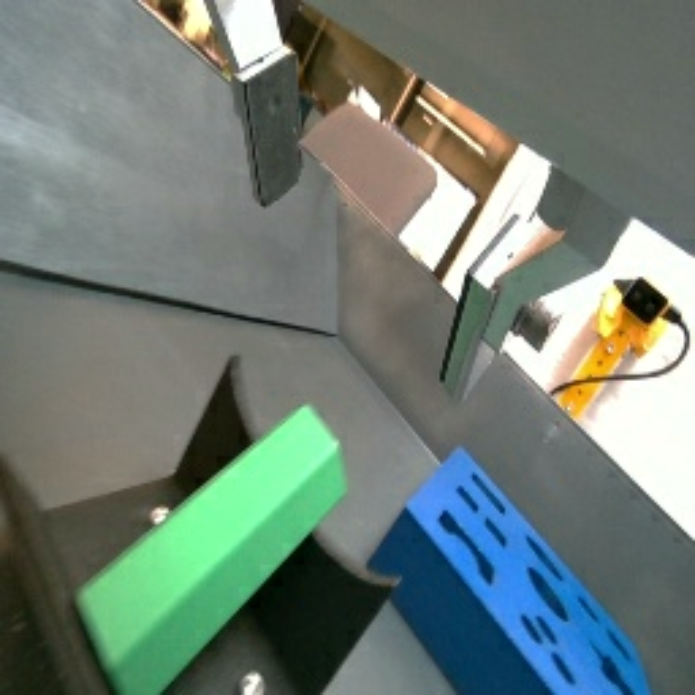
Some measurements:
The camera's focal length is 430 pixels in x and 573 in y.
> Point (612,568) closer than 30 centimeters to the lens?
no
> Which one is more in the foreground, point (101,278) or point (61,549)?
point (61,549)
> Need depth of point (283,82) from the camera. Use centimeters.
about 15.1 centimeters
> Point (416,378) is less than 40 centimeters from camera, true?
no
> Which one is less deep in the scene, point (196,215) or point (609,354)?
point (196,215)
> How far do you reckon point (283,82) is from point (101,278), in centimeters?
about 24.2 centimeters
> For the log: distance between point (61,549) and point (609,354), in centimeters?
about 63.2 centimeters
